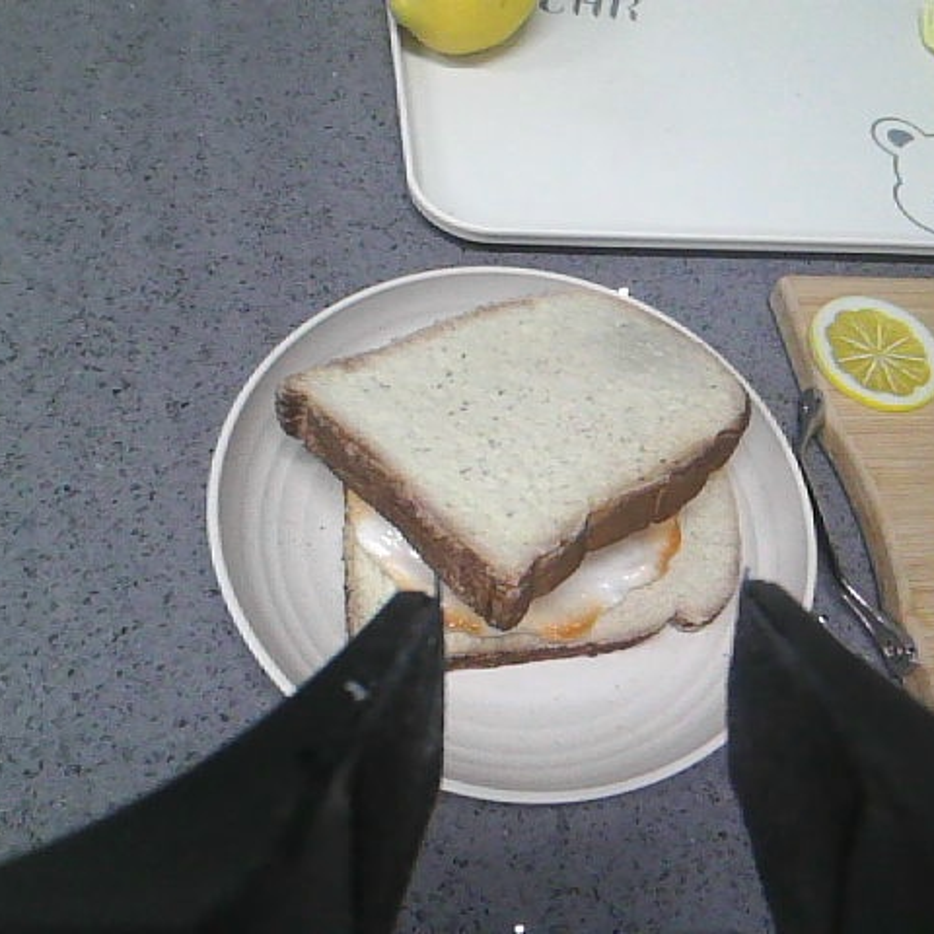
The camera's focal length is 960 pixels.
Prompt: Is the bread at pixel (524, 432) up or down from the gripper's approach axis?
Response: Down

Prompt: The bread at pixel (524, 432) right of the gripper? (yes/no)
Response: No

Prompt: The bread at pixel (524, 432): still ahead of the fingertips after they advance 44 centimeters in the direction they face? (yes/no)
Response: No

